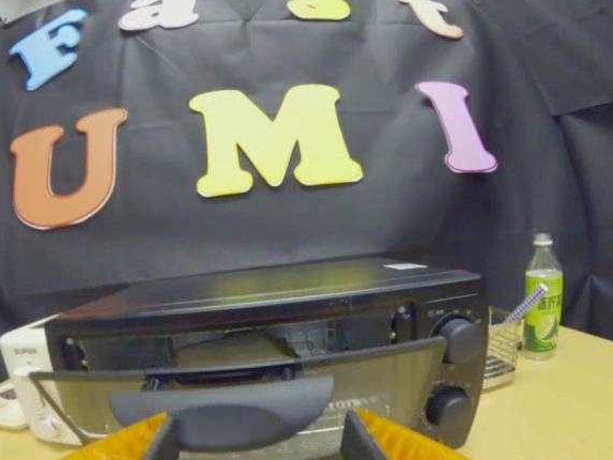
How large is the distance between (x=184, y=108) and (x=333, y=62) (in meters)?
0.401

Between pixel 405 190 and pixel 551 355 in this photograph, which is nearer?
pixel 551 355

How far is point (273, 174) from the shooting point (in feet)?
2.310

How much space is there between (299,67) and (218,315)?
81.4 centimetres

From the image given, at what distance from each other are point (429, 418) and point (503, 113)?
3.188ft

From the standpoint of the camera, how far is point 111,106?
704mm

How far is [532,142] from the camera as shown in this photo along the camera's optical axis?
0.825 meters

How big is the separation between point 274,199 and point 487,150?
56.0 cm

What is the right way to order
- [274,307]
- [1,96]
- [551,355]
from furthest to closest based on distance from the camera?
[1,96], [551,355], [274,307]

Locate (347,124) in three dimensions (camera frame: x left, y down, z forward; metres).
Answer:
(-0.097, -0.278, 0.766)

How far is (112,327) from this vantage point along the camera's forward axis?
0.179m

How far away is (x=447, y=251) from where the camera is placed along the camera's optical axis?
28.40 inches

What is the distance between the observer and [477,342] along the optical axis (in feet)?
0.630

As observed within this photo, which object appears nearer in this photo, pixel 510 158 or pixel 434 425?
pixel 434 425

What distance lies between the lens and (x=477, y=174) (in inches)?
30.31

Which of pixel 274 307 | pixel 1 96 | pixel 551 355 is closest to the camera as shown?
pixel 274 307

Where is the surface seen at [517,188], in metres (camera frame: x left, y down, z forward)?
(-0.548, -0.149, 0.792)

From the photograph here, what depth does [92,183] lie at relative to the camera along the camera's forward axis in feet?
2.119

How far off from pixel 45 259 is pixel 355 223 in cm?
65.4

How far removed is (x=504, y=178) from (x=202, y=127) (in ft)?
2.390

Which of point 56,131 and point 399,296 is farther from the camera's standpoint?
point 56,131

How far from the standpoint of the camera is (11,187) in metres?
0.613

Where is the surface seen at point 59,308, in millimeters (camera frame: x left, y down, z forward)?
(504, 164, 572)
